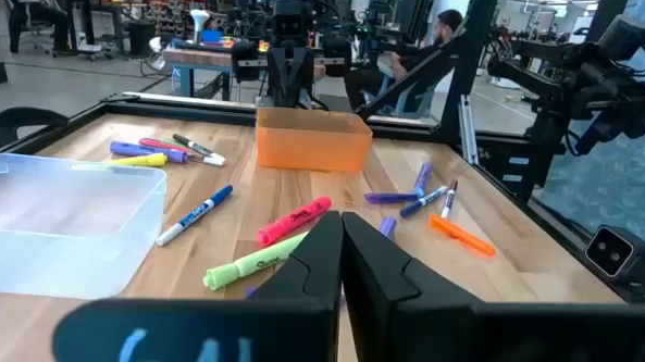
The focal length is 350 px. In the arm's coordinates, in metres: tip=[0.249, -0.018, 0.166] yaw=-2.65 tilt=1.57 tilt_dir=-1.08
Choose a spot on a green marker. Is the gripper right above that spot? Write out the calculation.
Green marker: pixel (269, 257)
Where the gripper would land: below the picture
Error right in the picture: about -0.038 m
Error up in the picture: about 0.197 m
Picture right, in the arm's axes = (cos(yaw), sin(yaw)) = (cos(-2.65), sin(-2.65)) = (-0.882, -0.472)
Picture up, in the arm's axes = (-sin(yaw), cos(yaw)) = (0.472, -0.882)
Move = error right * picture right + error up * picture up = -0.038 * (-0.882, -0.472) + 0.197 * (0.472, -0.882) = (0.127, -0.156) m
Target = tip + move = (0.249, -0.018) + (0.127, -0.156) = (0.376, -0.174) m
Length of the move = sqrt(0.127^2 + (-0.156)^2) = 0.201 m
Lined up (within 0.02 m)? 0.201 >= 0.02, so no
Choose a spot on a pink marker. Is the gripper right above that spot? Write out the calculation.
Pink marker: pixel (271, 232)
Where the gripper would land: below the picture
Error right in the picture: about -0.042 m
Error up in the picture: about 0.236 m
Picture right, in the arm's axes = (cos(yaw), sin(yaw)) = (cos(-2.65), sin(-2.65)) = (-0.882, -0.472)
Picture up, in the arm's axes = (-sin(yaw), cos(yaw)) = (0.472, -0.882)
Move = error right * picture right + error up * picture up = -0.042 * (-0.882, -0.472) + 0.236 * (0.472, -0.882) = (0.148, -0.188) m
Target = tip + move = (0.249, -0.018) + (0.148, -0.188) = (0.397, -0.206) m
Length of the move = sqrt(0.148^2 + (-0.188)^2) = 0.239 m
Lined up (within 0.02 m)? 0.239 >= 0.02, so no
